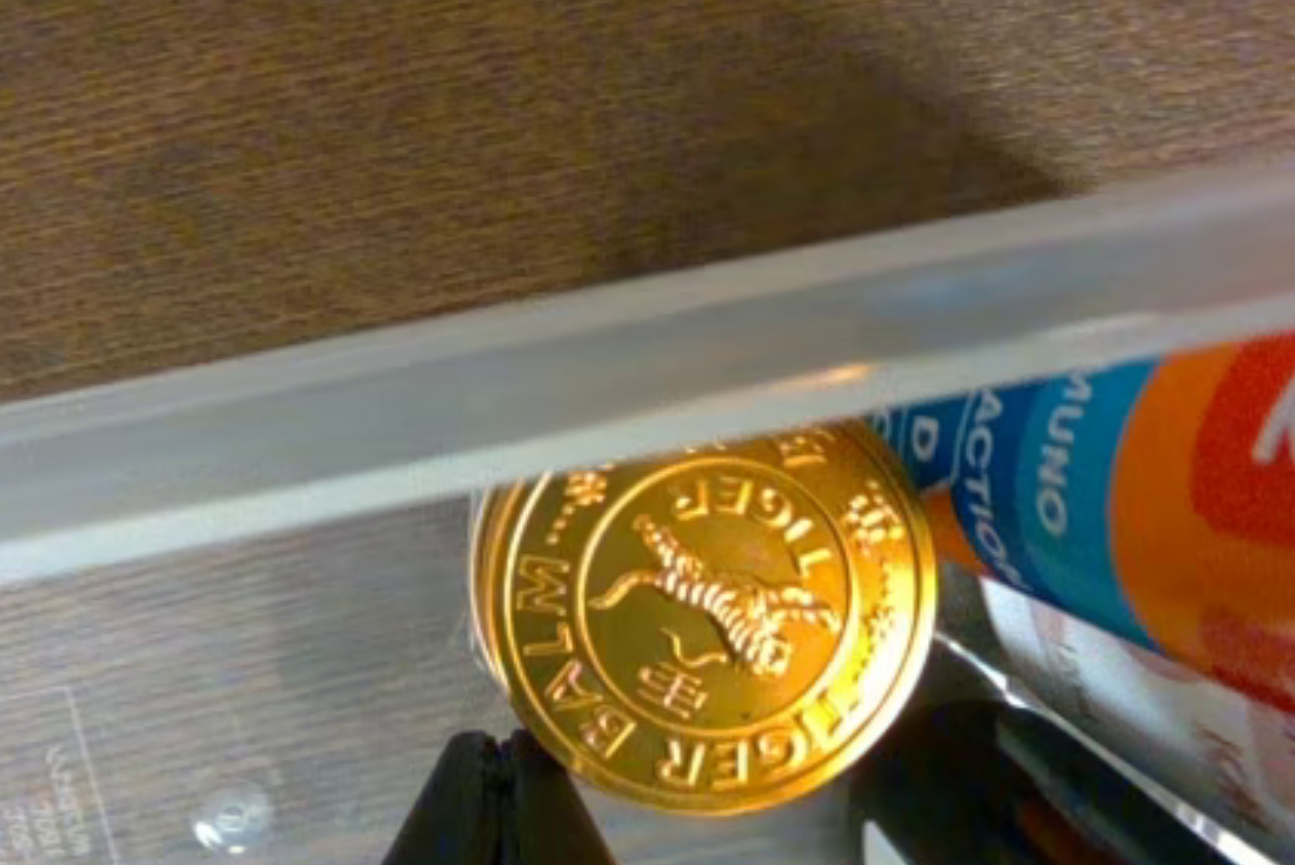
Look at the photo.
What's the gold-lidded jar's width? 4.1 centimeters, roughly.
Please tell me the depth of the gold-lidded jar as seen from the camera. 9.0 centimeters, roughly.
